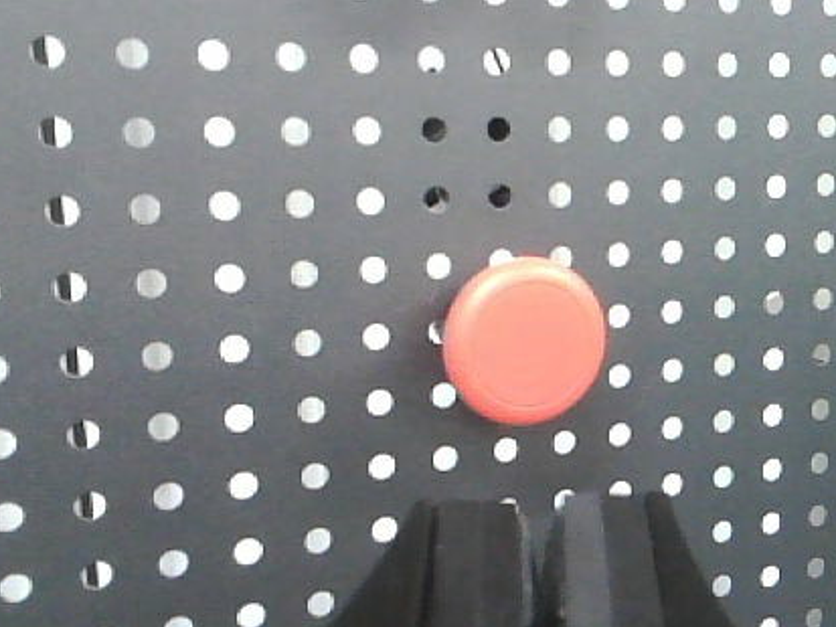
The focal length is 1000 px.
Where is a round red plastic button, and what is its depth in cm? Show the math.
Pixel: (523, 338)
Endpoints: (463, 400), (583, 280)
Size in pixels = √((583 − 463)² + (400 − 280)²) = 170 px
Actual size ≈ 3.9 cm
Depth = focal length × actual size ÷ size in pixels = 1000 × 3.9 ÷ 170 = 22.9 cm
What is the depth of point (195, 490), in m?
0.225
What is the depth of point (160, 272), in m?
0.213
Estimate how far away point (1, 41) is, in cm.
19.6
